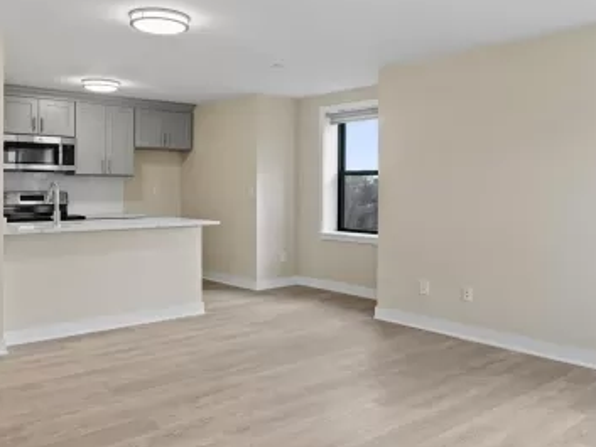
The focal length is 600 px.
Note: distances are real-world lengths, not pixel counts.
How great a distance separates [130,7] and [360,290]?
3999 mm

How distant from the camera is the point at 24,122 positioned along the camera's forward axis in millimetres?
6644

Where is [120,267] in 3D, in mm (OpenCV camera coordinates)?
(-1515, 369, 5238)

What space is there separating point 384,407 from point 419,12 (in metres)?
2.39

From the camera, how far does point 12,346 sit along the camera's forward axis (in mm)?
4595

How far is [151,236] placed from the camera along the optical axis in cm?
544

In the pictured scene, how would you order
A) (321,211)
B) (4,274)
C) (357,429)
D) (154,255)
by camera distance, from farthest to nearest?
(321,211) > (154,255) > (4,274) > (357,429)

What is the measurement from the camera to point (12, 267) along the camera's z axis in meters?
4.66

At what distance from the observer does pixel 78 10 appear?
148 inches

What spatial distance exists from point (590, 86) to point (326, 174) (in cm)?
356

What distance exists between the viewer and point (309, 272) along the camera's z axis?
7.29 m

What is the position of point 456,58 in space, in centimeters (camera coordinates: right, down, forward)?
(129, -134, 470)

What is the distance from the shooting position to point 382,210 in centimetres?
538

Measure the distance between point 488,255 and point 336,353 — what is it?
1390mm

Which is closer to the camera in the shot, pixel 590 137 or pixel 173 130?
pixel 590 137

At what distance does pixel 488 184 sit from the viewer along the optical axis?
451 cm

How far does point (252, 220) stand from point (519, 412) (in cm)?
438

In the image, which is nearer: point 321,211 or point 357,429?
point 357,429

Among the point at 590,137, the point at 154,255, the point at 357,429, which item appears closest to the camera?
the point at 357,429

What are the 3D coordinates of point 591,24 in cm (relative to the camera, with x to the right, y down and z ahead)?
(194, -132, 378)

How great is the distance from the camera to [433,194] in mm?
4943

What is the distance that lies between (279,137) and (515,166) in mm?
3431

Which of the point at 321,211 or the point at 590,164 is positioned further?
the point at 321,211
